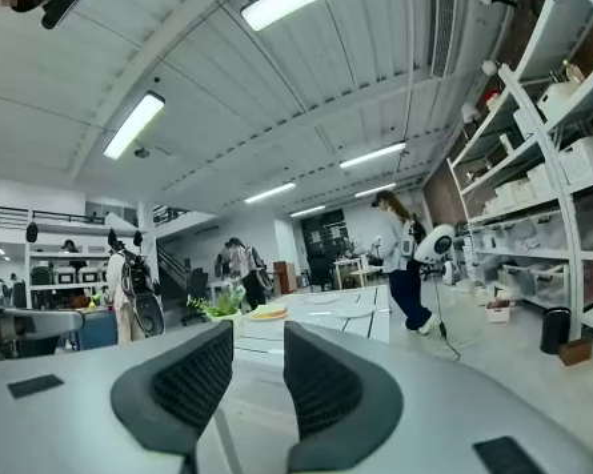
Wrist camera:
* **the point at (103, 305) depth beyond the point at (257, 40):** 29 cm.
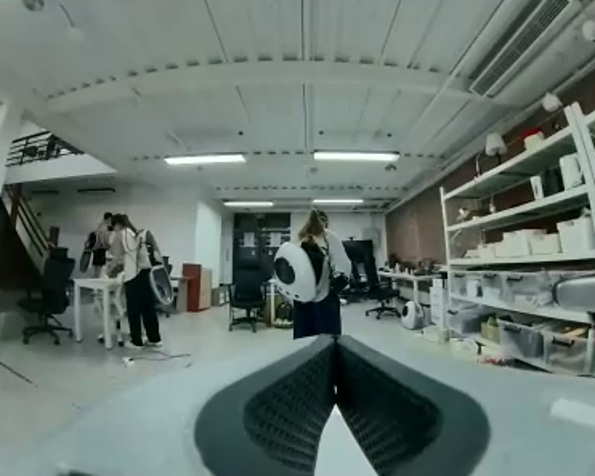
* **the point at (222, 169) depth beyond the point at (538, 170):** 299 cm.
